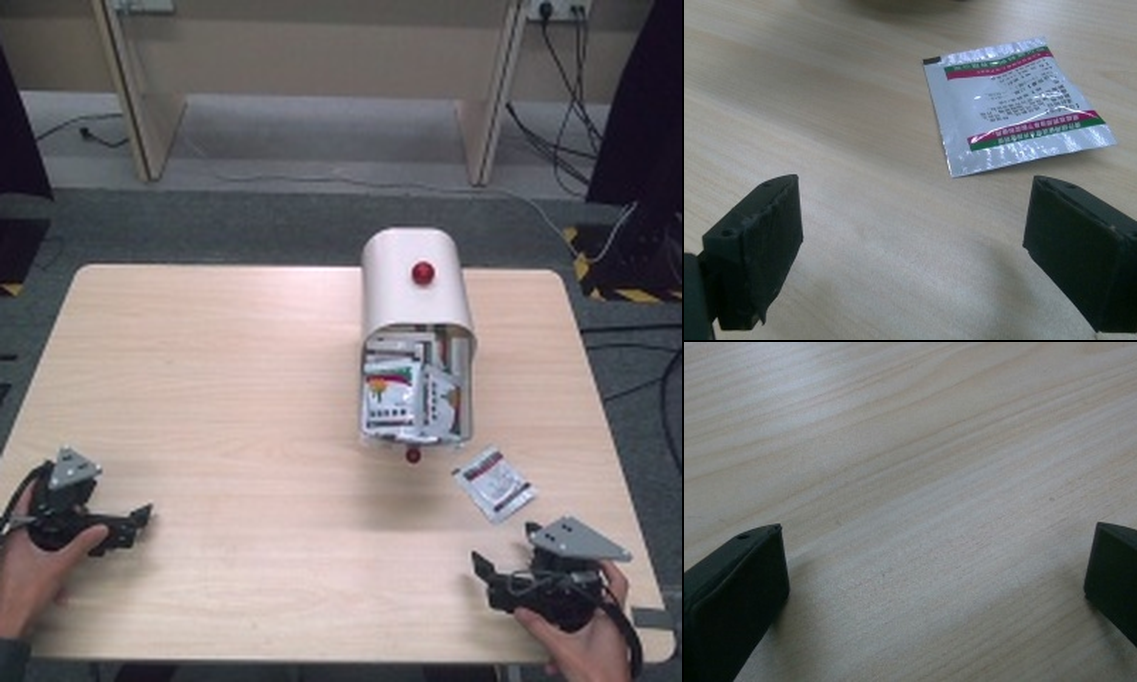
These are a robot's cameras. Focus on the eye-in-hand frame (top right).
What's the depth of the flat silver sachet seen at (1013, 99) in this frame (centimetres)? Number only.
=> 14.9
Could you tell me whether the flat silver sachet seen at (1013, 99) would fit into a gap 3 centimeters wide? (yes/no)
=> No.
